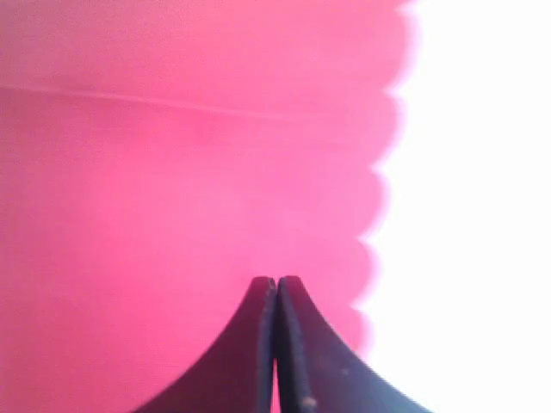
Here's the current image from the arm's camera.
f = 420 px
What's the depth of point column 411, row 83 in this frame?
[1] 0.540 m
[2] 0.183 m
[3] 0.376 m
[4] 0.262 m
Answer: 2
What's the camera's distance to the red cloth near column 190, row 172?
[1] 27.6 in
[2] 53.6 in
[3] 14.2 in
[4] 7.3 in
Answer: 4
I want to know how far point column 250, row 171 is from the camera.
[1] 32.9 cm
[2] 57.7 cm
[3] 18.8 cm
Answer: 3
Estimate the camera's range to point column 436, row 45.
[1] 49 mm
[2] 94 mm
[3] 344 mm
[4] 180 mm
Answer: 4
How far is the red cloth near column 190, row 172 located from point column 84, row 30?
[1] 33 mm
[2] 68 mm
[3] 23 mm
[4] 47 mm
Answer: 2
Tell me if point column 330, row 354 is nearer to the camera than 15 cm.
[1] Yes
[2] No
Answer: 1
